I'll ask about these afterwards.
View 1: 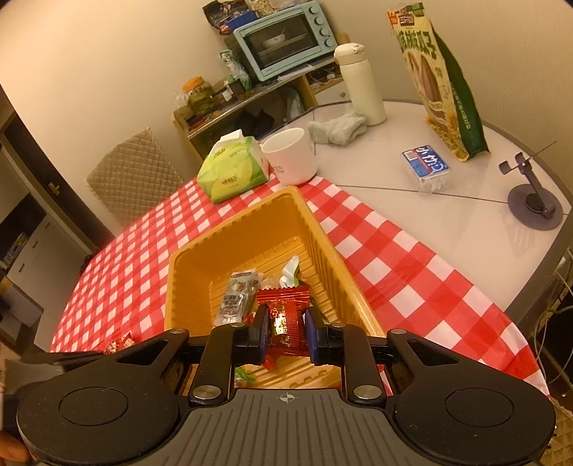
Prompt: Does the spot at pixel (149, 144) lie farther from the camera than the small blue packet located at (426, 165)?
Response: yes

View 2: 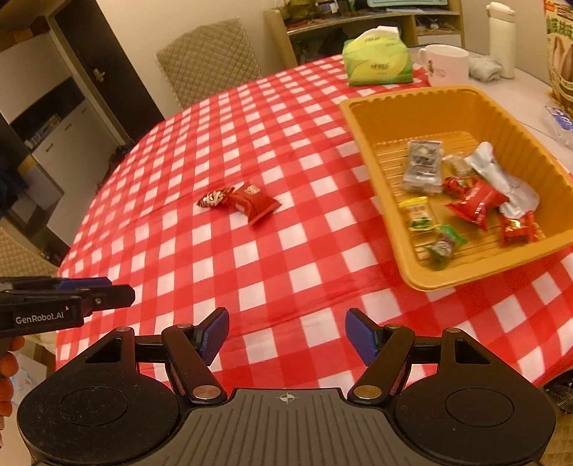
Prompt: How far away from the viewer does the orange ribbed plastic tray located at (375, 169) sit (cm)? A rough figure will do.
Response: 23

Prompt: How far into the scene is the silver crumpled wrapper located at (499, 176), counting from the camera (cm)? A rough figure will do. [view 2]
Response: 23

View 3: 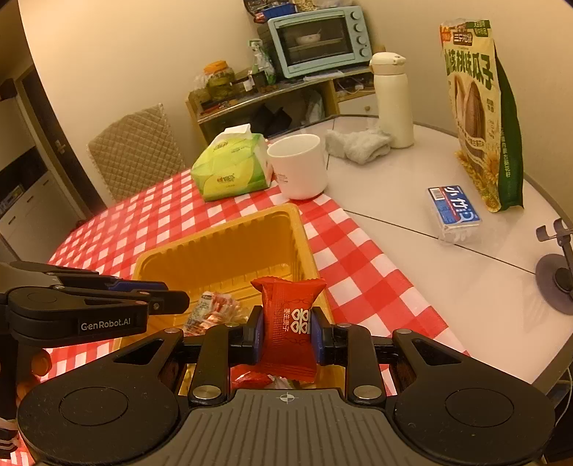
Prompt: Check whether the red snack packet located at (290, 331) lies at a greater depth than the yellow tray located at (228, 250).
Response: no

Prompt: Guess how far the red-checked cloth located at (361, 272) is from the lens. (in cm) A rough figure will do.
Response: 29

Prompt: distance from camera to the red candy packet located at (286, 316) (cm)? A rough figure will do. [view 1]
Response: 13

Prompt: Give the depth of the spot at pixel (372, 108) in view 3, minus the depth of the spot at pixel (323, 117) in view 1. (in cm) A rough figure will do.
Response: 47

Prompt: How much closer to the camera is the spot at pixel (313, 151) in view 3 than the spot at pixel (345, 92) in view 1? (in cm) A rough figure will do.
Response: 83

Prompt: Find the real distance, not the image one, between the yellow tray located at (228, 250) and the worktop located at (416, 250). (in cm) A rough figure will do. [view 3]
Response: 22

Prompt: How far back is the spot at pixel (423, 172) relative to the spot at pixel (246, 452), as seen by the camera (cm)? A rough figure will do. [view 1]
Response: 30

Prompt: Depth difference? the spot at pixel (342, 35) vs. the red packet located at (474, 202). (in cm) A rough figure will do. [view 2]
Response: 91

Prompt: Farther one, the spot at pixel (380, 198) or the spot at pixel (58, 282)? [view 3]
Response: spot at pixel (380, 198)

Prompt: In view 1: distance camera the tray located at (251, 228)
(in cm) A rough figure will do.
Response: 39

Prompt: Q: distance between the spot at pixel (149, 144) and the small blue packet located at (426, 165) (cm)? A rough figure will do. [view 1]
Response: 125

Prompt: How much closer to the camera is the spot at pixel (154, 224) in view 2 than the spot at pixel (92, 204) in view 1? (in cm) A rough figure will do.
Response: 94

